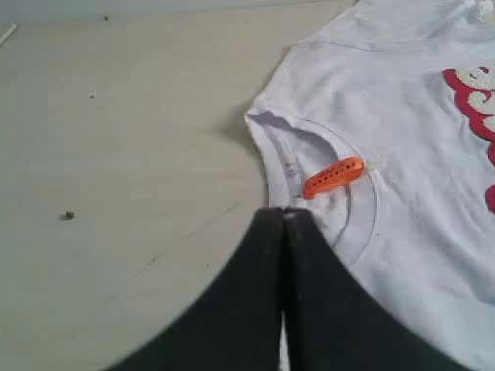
Lining my fingers up with the collar takes a sideways move of 58 millimeters right.
The separation between the fingertips and the tag measures 242 millimeters.
Projected onto the approach axis, the distance from the fingertips to the collar comes to 202 millimeters.
